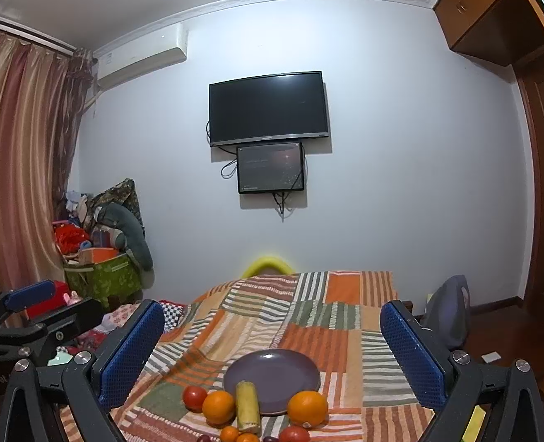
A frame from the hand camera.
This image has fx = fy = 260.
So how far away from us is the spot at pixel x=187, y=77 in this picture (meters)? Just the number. 1.57
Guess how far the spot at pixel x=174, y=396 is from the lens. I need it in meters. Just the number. 0.39
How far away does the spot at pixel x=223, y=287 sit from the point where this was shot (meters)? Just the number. 0.85
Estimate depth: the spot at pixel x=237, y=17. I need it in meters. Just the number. 1.46
